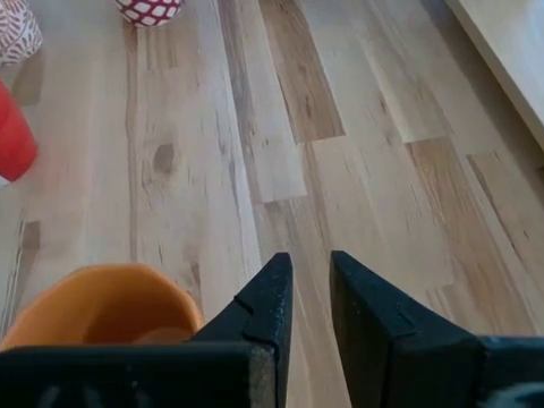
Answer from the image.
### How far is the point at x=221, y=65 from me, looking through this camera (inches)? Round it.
14 in

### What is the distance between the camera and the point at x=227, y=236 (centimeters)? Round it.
27 cm

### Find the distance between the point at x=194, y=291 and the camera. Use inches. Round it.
10 in

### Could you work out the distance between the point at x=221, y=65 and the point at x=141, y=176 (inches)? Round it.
5 in

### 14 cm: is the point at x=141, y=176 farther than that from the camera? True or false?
True

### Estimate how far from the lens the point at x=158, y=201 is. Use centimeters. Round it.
29 cm

